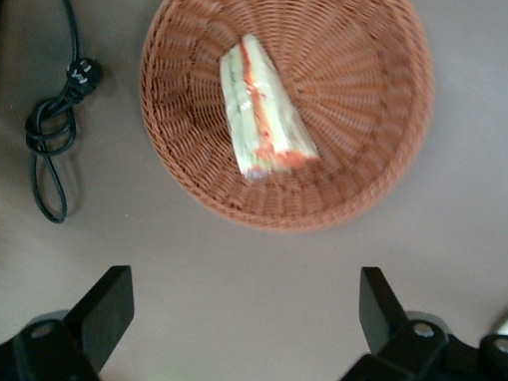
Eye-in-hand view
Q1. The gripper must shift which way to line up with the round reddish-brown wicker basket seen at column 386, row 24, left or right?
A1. Right

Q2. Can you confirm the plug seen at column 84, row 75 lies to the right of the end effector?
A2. No

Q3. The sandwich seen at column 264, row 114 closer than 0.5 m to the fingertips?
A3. Yes

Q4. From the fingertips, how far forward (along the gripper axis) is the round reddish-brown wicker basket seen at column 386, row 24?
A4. 0.235 m

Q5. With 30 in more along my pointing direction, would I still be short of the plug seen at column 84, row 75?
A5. No

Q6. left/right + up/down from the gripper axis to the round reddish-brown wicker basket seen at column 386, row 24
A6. Right 0.118 m, up 0.135 m

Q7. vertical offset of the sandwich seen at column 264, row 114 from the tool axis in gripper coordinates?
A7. Up 0.051 m

